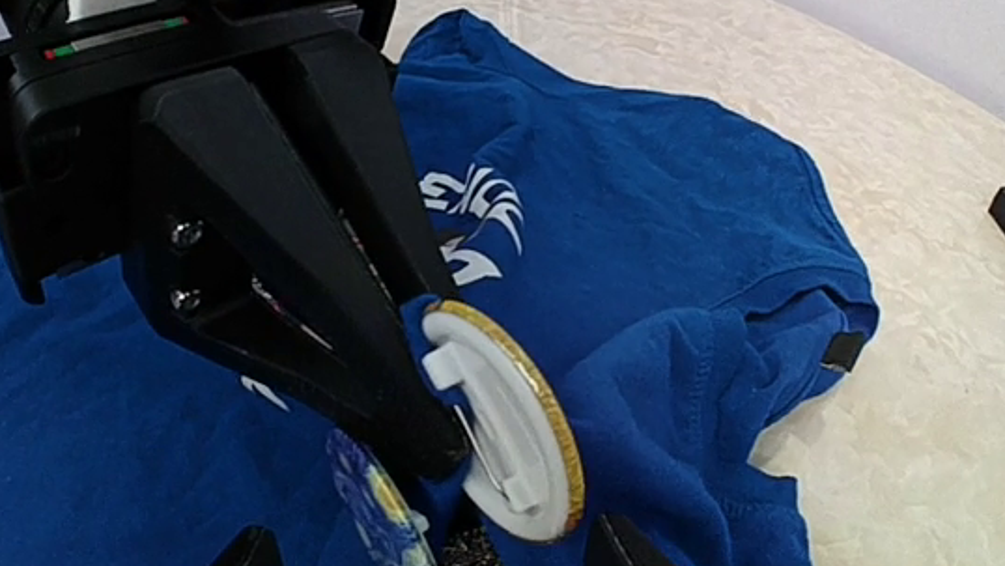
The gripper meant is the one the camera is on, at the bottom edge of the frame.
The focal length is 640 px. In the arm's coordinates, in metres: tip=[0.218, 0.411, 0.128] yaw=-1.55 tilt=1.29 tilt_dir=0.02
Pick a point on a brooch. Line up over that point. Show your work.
Brooch: pixel (512, 417)
Spot straight below the gripper: (427, 557)
Error right in the picture ≈ 0.013 m
Error up in the picture ≈ 0.010 m
Picture right, in the arm's axes = (cos(yaw), sin(yaw)) = (cos(-1.55), sin(-1.55)) = (0.021, -1.000)
Picture up, in the arm's axes = (-sin(yaw), cos(yaw)) = (1.000, 0.021)
Move = error right * picture right + error up * picture up = 0.013 * (0.021, -1.000) + 0.010 * (1.000, 0.021) = (0.010, -0.013) m
Goal = tip + move = (0.218, 0.411) + (0.010, -0.013) = (0.228, 0.398) m
Length of the move = sqrt(0.010^2 + (-0.013)^2) = 0.016 m
Lined up to begin with (within 0.02 m)? 0.016 < 0.02, so yes
